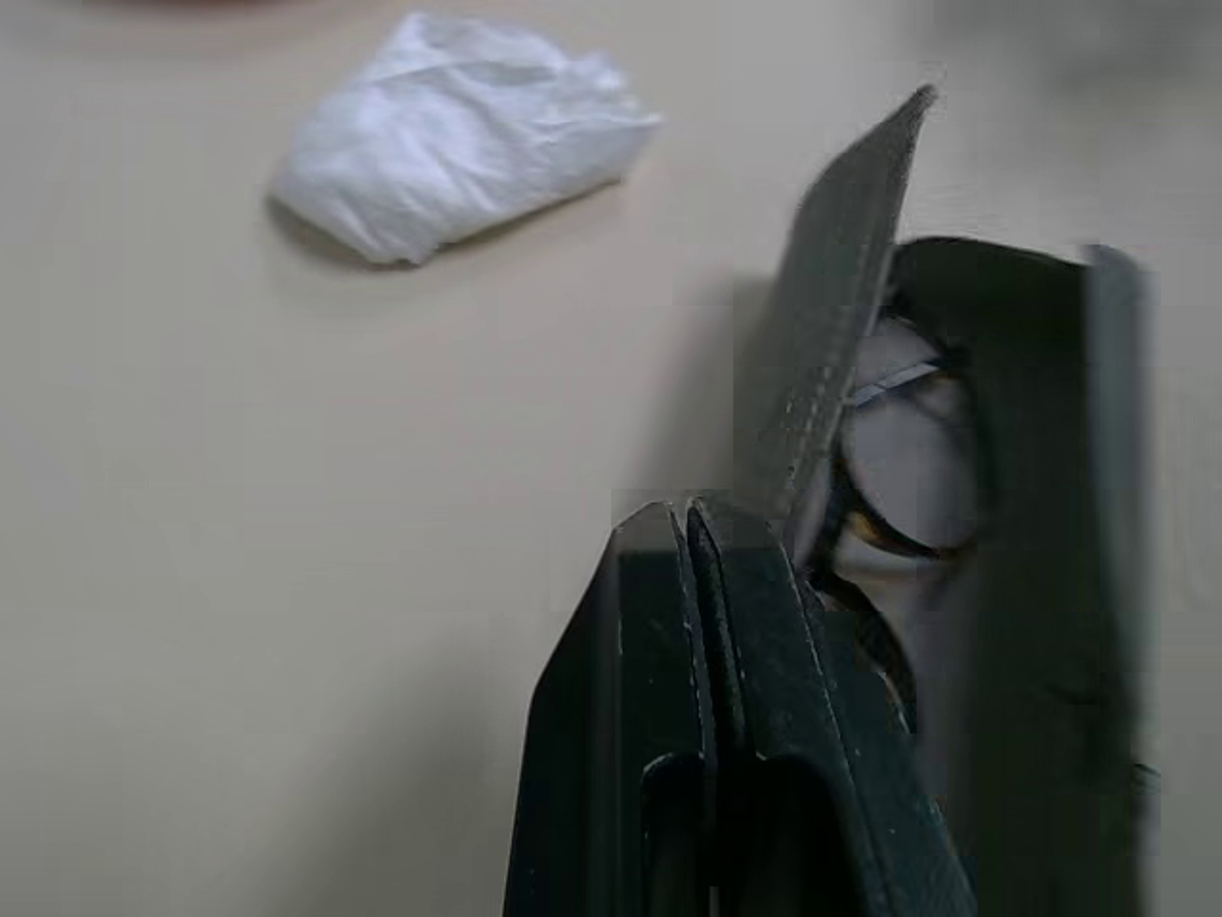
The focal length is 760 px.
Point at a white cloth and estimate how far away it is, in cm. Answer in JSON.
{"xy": [472, 125], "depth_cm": 19.0}
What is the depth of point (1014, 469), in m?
0.157
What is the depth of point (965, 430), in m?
0.169
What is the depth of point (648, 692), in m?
0.061
